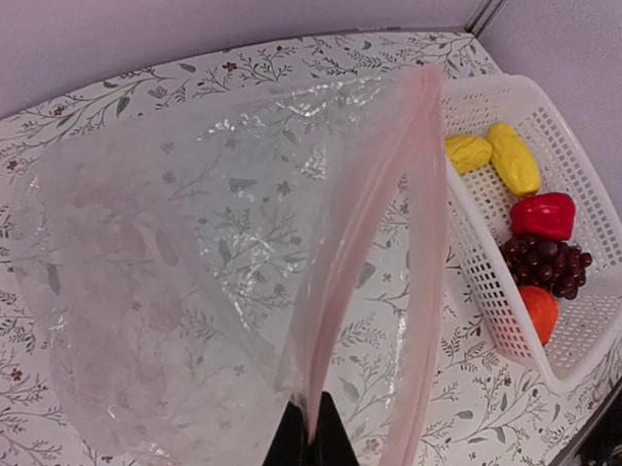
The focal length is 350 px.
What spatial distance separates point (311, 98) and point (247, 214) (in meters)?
0.174

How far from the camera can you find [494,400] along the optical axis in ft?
1.118

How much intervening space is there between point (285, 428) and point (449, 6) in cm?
70.8

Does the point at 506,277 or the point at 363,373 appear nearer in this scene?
the point at 506,277

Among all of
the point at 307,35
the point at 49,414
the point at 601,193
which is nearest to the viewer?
the point at 49,414

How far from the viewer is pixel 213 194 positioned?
1.149 ft

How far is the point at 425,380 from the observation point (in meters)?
0.322

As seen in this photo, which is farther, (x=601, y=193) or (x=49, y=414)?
(x=601, y=193)

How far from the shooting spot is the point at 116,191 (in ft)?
1.075

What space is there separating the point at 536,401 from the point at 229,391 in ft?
1.249

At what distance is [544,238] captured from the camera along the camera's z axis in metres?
0.372

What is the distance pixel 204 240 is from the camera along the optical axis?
335 mm

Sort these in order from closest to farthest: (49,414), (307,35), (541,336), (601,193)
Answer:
(49,414)
(541,336)
(601,193)
(307,35)

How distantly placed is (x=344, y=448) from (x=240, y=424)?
0.272 metres

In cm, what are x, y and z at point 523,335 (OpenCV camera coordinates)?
(19.4, 9.3, 26.7)

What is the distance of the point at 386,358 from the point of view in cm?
33.5

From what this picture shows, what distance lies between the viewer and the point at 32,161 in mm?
321

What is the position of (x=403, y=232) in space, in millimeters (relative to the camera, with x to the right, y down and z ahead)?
(105, 0, 384)

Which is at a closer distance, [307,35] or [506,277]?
[506,277]

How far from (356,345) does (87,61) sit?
46.9 cm

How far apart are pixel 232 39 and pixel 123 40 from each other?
15.4cm

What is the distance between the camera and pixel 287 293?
0.342 metres

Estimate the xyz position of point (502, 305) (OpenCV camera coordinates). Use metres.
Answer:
(0.192, 0.073, 0.308)
